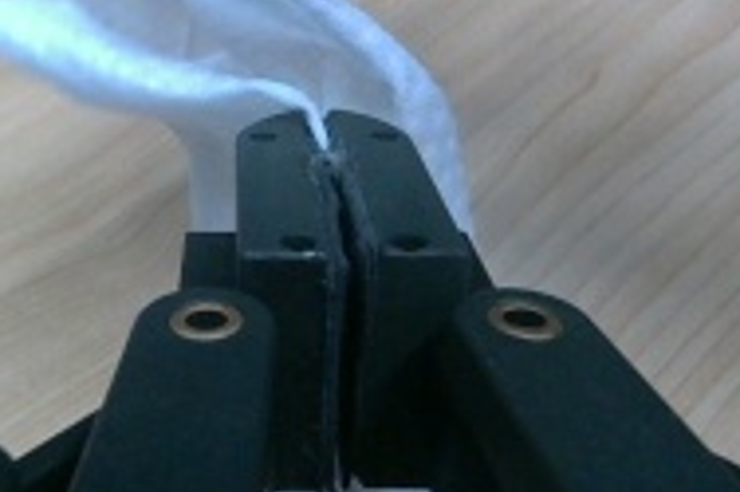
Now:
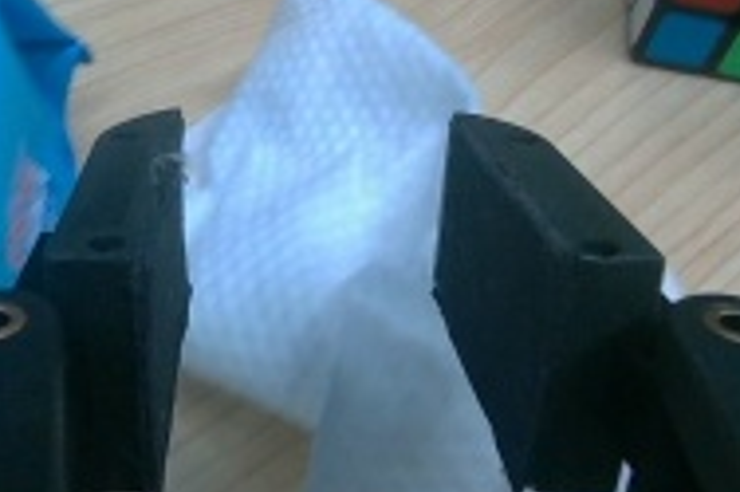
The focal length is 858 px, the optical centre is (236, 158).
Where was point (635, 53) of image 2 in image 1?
hidden
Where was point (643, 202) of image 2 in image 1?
out of view
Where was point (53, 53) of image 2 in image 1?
out of view
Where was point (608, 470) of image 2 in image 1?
on the gripper
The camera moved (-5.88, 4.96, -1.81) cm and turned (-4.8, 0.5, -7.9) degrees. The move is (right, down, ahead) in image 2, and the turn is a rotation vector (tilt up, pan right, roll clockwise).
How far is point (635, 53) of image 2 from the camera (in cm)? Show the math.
Match in image 1: hidden, so can't triangulate
Estimated depth ≈ 22.0 cm
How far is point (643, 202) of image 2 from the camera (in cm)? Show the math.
Match in image 1: out of view, so can't triangulate
Estimated depth ≈ 19.0 cm
